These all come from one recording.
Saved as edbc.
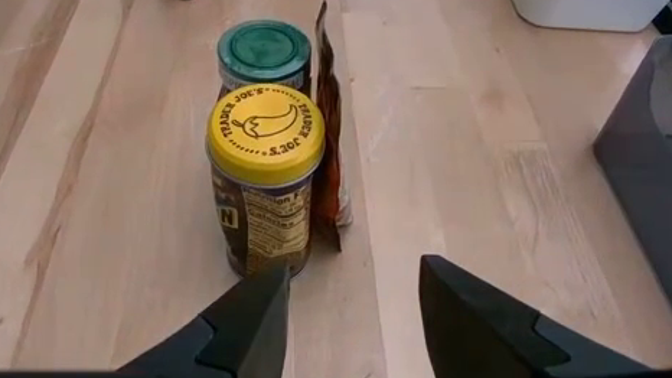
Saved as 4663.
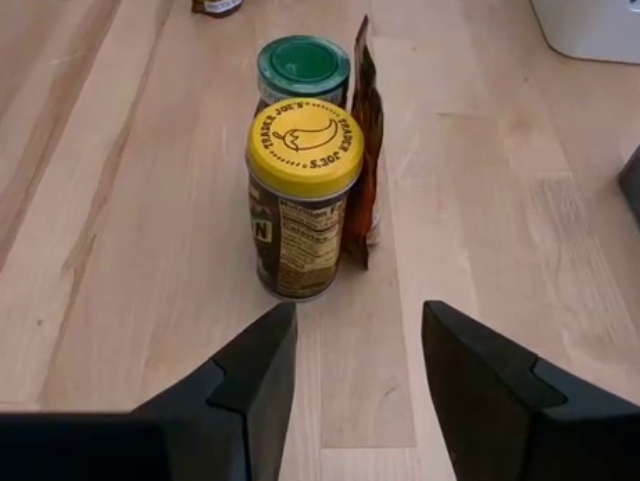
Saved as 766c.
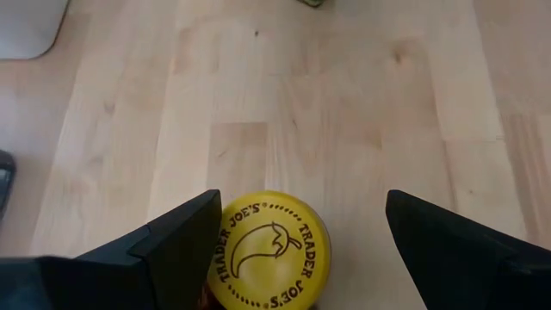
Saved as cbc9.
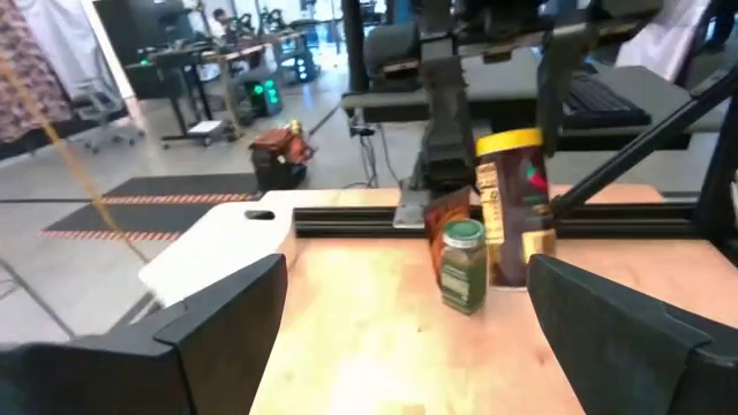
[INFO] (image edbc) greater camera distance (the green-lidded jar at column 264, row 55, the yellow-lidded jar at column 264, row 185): The green-lidded jar
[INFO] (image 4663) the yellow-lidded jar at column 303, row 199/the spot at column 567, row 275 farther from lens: The spot at column 567, row 275
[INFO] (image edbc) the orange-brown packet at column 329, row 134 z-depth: 7.9 inches
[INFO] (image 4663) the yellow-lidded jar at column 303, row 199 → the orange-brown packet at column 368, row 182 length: 1.5 inches
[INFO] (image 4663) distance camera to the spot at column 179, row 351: 9.4 inches
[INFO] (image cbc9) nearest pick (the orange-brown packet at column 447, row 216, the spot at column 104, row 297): The orange-brown packet at column 447, row 216
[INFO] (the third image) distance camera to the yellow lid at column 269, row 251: 4.0 inches
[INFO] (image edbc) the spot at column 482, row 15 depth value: 17.5 inches
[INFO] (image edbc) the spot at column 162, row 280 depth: 10.0 inches
